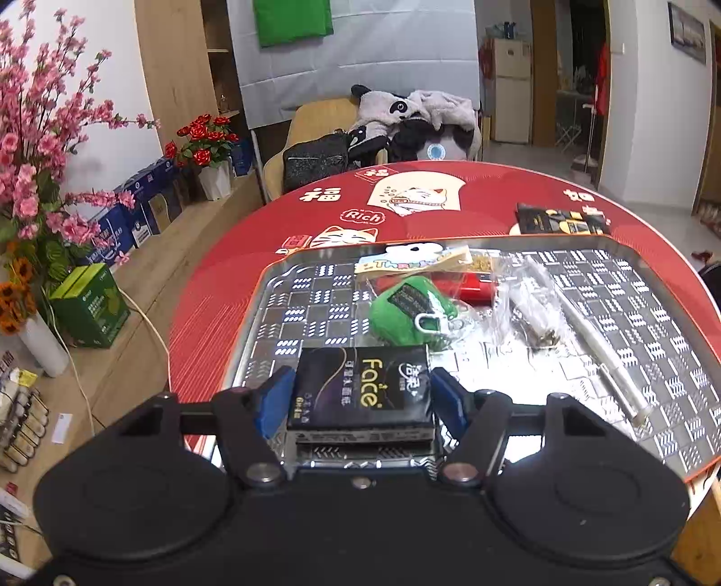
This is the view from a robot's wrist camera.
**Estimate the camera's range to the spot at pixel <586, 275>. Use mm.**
Measured from the camera, the spot at pixel <586, 275> is 222 millimeters away.

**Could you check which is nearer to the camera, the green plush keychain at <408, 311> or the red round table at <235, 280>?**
Out of the green plush keychain at <408, 311> and the red round table at <235, 280>, closest to the camera is the green plush keychain.

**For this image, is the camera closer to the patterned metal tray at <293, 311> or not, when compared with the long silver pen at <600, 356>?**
No.

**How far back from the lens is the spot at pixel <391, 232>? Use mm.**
Looking through the camera, the spot at pixel <391, 232> is about 294 millimeters away.

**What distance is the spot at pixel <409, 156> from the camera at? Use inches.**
In camera coordinates, the spot at pixel <409, 156> has a depth of 56.8 inches.

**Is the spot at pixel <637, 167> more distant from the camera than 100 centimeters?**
Yes.

